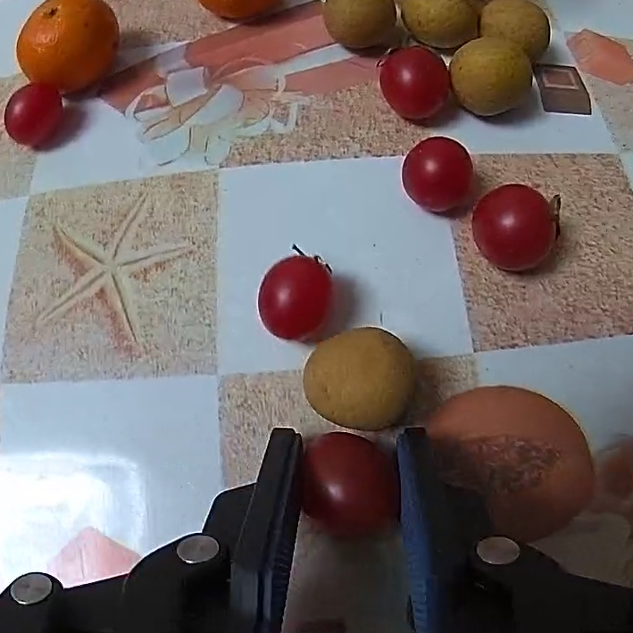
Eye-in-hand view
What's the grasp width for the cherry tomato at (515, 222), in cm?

~2 centimetres

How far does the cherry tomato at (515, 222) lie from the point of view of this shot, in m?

~0.13 metres

